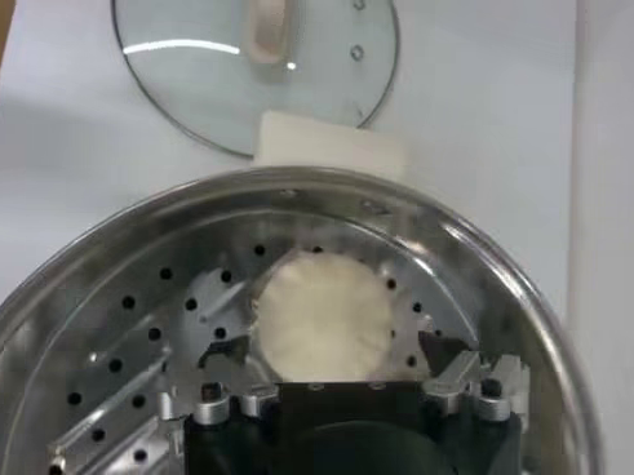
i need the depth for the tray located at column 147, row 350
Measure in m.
Depth: 0.233 m.
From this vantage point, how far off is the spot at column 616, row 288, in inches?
Looks like 17.6 in.
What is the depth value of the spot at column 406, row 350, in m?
Estimated at 0.266 m.
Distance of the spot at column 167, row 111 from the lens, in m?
0.398 m, roughly.
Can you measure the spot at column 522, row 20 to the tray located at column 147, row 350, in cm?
Around 53.8 cm, point to point.
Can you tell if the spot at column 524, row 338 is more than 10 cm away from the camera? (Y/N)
Y.
